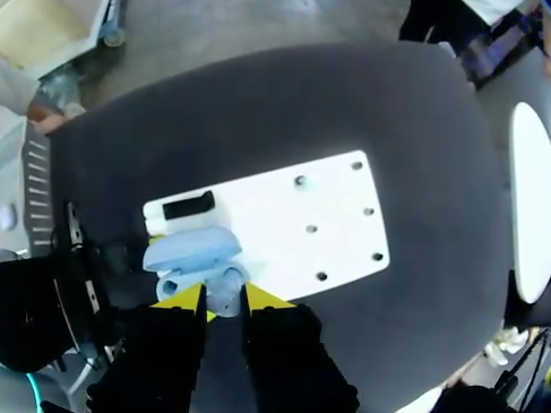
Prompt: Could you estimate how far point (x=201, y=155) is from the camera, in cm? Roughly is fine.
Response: 29

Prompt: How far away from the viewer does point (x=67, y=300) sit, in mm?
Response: 103

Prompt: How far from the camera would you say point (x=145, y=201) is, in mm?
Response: 275

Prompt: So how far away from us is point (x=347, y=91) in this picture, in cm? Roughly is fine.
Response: 31

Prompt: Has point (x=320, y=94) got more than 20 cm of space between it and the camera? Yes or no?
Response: Yes.

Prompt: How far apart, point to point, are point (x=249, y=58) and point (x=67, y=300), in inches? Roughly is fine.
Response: 14

